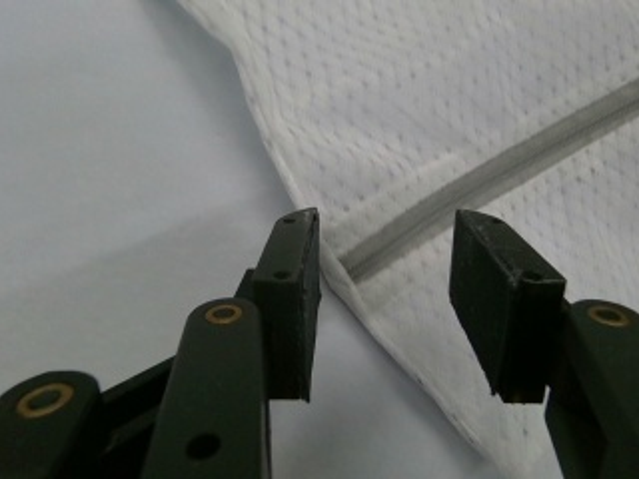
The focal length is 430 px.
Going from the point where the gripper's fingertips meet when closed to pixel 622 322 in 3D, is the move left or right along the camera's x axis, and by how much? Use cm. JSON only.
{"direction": "right", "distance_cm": 3.0}

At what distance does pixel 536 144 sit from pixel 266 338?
5.44 inches

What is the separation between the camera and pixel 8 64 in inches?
4.85

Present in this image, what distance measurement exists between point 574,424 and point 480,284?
27mm

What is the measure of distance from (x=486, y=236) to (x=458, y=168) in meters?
0.069

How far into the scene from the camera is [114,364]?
10.7 centimetres

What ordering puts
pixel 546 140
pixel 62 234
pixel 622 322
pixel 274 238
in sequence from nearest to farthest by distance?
pixel 622 322 < pixel 274 238 < pixel 62 234 < pixel 546 140

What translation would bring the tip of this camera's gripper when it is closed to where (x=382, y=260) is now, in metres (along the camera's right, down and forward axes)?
(0.002, 0.000, 0.014)

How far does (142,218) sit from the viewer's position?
0.119 metres

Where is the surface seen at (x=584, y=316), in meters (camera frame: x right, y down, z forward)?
(0.041, 0.012, 0.065)

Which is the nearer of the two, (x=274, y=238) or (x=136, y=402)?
(x=136, y=402)

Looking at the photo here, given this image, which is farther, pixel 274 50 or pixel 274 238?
pixel 274 50

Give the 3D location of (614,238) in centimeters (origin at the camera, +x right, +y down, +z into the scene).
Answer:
(11.6, 0.0, 16.3)

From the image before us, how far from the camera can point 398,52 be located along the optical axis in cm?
15.3

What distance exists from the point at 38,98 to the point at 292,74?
7.1 centimetres

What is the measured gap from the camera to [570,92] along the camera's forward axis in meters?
0.172

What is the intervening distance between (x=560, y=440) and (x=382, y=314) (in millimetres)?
56

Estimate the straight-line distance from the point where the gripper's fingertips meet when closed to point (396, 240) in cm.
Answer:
2.0

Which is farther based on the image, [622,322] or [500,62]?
[500,62]

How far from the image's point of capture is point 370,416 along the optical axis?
121 millimetres

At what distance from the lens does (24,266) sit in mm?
108

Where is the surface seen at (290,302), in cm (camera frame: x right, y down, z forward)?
(-0.5, 1.0, 7.3)

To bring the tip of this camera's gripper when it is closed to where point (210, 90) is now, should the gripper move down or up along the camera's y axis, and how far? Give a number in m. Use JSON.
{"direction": "up", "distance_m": 0.053}

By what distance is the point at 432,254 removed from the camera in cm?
13.4

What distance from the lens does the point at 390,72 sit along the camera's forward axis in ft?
0.481

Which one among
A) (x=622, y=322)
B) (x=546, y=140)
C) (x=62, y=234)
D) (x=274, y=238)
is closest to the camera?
(x=622, y=322)
